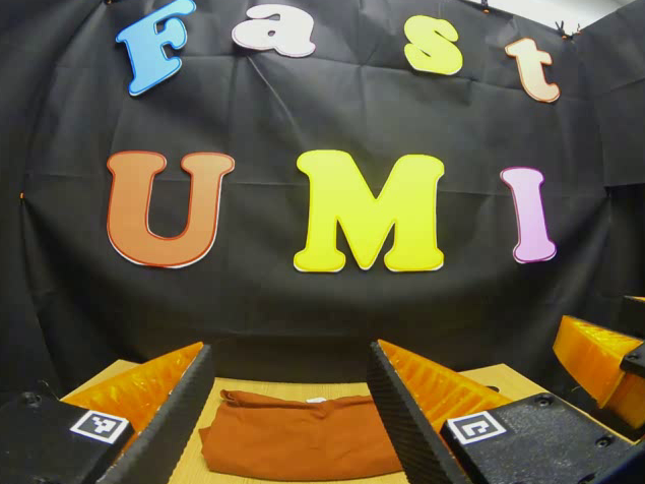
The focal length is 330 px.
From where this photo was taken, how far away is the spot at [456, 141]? About 0.386 m.
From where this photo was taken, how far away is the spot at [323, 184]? About 0.377 m.
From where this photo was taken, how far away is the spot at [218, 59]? About 0.349 m.
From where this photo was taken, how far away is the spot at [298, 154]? About 0.371 m.
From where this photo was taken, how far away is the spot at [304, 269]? About 0.378 m.
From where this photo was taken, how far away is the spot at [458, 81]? About 0.378 m.
